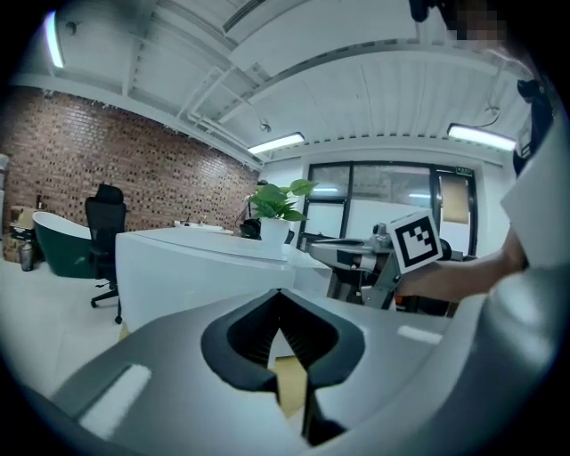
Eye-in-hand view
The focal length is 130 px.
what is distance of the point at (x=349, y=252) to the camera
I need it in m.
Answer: 0.17
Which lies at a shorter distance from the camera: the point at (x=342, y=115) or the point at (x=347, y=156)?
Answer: point at (x=342, y=115)
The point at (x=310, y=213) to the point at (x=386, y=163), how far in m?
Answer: 1.89
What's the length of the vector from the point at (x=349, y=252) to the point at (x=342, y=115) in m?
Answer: 2.47
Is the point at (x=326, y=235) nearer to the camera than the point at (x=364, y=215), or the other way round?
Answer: point at (x=364, y=215)
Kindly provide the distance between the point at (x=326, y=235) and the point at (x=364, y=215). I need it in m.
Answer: 0.87
